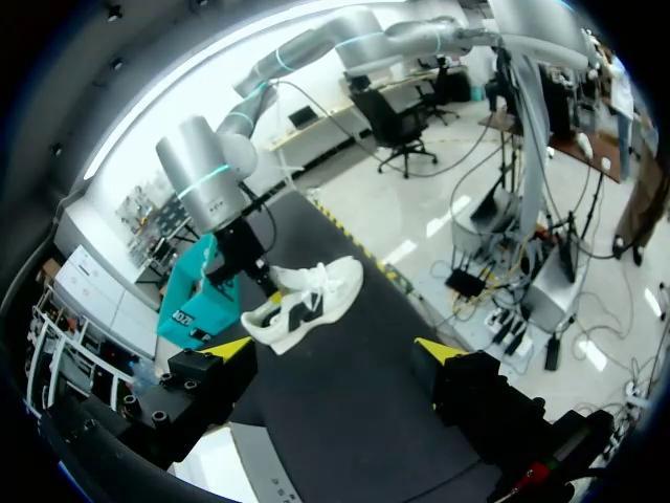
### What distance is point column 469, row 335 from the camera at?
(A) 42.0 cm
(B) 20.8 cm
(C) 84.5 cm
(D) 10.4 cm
(C)

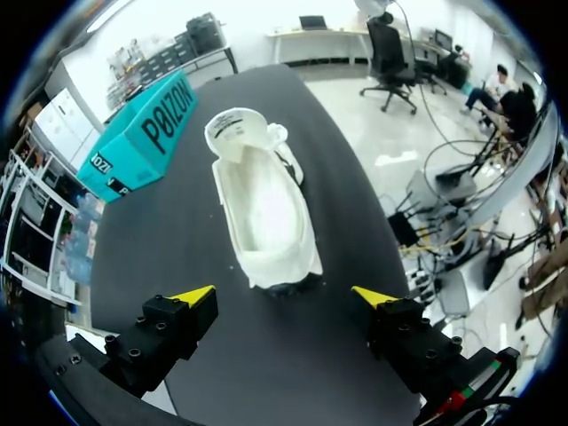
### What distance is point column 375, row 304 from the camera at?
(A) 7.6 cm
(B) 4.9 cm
(A)

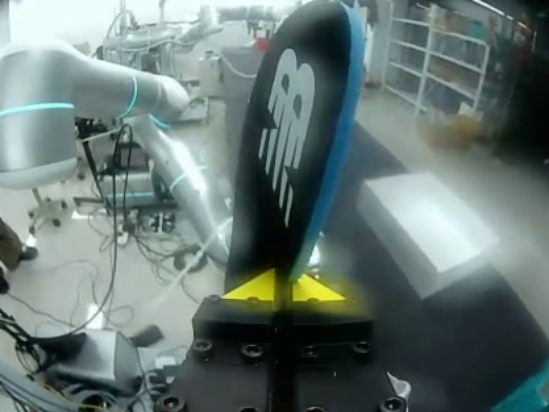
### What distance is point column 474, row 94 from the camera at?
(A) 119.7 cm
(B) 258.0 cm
(B)

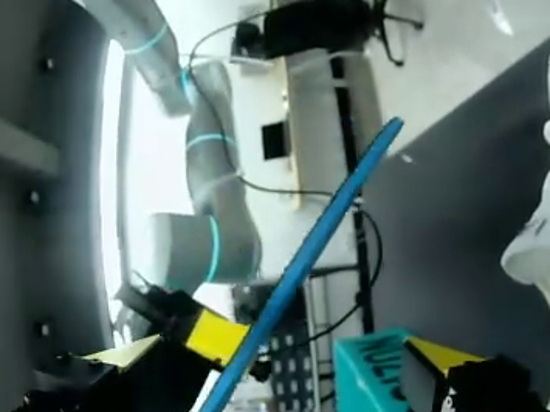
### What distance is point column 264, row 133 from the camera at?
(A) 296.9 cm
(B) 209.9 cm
(A)

